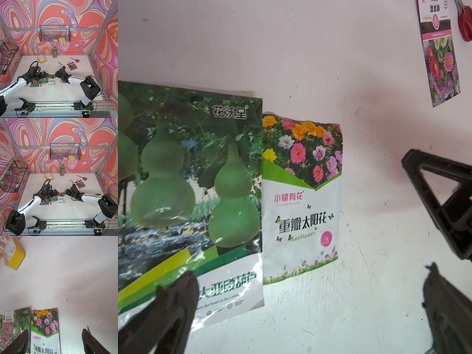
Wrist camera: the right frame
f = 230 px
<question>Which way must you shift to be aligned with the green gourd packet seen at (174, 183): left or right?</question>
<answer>Left</answer>
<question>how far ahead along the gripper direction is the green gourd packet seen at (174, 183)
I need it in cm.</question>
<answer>7.9 centimeters</answer>
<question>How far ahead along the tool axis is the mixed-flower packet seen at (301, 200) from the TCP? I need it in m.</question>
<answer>0.126 meters</answer>
